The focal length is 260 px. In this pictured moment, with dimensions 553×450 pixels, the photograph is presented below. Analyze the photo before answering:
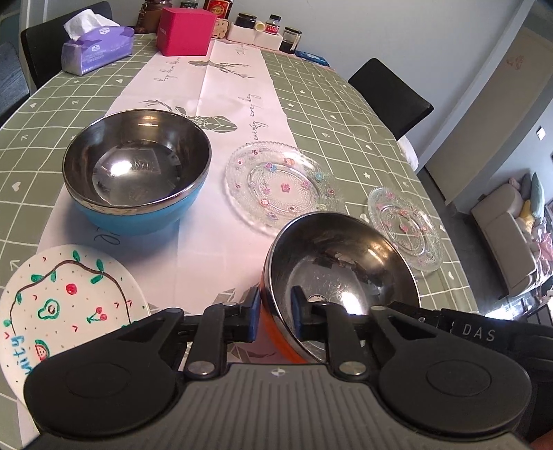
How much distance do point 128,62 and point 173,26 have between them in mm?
135

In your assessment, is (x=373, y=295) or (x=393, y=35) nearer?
(x=373, y=295)

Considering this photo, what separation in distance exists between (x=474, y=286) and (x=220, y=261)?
2208 millimetres

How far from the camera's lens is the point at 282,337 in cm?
13.8

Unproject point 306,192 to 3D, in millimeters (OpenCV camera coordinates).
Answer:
(36, -49, 322)

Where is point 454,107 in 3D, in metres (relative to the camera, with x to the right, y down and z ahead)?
(1.011, -0.703, 1.092)

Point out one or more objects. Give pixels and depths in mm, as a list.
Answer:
- painted plate [69, 298]: 150 mm
- orange steel bowl [340, 277]: 208 mm
- blue steel bowl [138, 170]: 206 mm
- white runner [221, 97]: 408 mm

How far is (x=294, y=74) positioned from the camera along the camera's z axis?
63.0 cm

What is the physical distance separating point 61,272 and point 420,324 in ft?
0.798

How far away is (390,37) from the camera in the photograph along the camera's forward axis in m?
0.802

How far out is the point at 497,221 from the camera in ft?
5.883

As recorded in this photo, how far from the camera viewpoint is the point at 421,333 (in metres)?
0.075

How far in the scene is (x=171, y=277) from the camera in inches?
7.94

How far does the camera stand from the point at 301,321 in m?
0.101

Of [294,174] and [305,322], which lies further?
[294,174]

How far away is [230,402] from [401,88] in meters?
0.817

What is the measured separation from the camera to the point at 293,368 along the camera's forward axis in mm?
61

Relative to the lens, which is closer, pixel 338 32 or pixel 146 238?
pixel 146 238
